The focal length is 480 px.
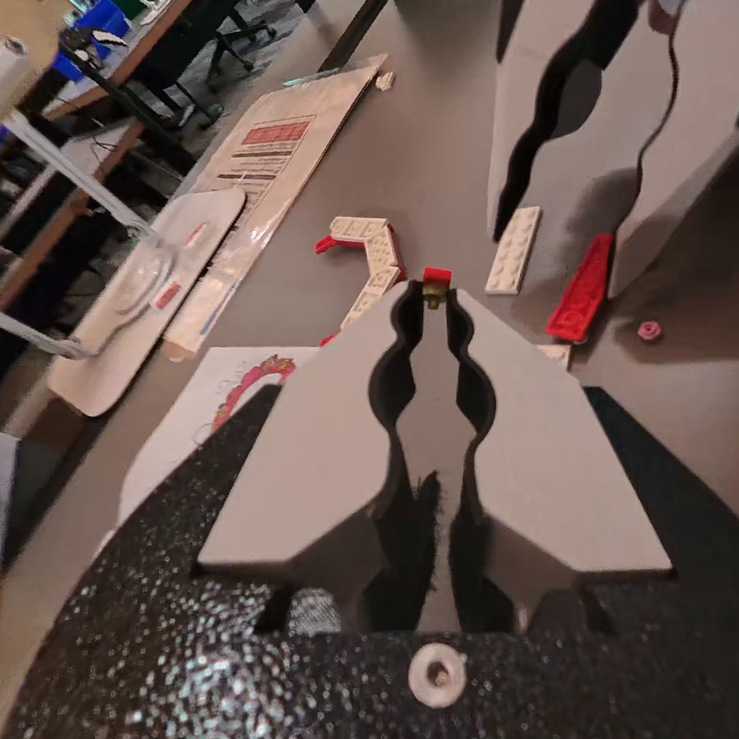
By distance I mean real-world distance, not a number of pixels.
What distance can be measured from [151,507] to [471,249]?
199 mm

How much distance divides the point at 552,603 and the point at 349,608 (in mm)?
149

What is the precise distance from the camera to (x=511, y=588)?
0.07 meters

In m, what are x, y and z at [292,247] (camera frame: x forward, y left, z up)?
(0.349, 0.051, 0.089)

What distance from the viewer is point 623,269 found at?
0.512 ft

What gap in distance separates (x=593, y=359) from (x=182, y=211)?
0.46 m

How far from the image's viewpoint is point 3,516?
413 millimetres

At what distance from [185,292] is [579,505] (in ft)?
1.28

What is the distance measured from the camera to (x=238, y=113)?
0.56 meters

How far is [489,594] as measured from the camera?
0.16m

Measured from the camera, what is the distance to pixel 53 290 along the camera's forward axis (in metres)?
1.54

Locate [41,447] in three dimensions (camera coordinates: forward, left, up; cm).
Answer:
(44.3, 26.4, -6.1)

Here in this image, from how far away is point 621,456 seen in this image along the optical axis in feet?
0.25

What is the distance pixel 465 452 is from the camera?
190mm

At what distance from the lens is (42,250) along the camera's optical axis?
1.40 metres

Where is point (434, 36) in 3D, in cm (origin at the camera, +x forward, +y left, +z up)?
(37.1, -5.6, 27.4)
